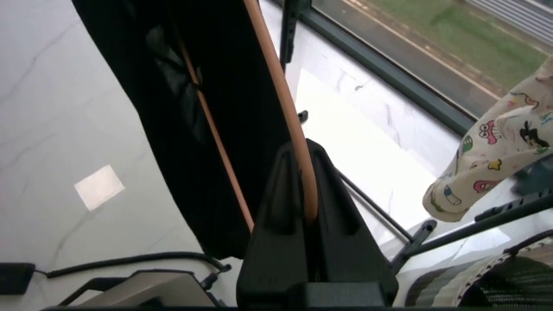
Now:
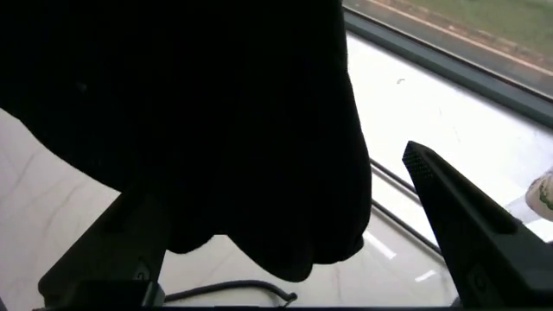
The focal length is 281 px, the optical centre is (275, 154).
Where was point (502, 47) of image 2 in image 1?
[469, 73]
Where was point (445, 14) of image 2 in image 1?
[424, 34]
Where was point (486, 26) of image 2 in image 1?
[457, 51]
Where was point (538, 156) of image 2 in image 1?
hidden
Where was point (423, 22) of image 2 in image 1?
[405, 39]
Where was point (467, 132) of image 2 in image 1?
[427, 146]
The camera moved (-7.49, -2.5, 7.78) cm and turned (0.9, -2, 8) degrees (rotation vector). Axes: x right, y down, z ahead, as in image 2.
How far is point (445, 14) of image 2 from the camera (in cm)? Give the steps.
Match in image 1: (424, 34)
Lens distortion: small
With the camera's turn undone = (424, 34) rotated by (-0.9, 2, -8) degrees = (417, 17)
Parallax in x = 417 − 445 = -28 px
Pixels from centre = 417 − 275 = 142 px
Depth = (focal length × move right − pixels from centre × move ahead) / parallax = (281 × (-7.49) − 142 × 7.78) / (-28) = (-2104.69 − 1104.76) / (-28) = -3209.45 / (-28) = 114.6 cm
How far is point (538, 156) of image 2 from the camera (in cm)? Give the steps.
Match in image 1: hidden, so can't triangulate
Estimated depth ≈ 101.6 cm
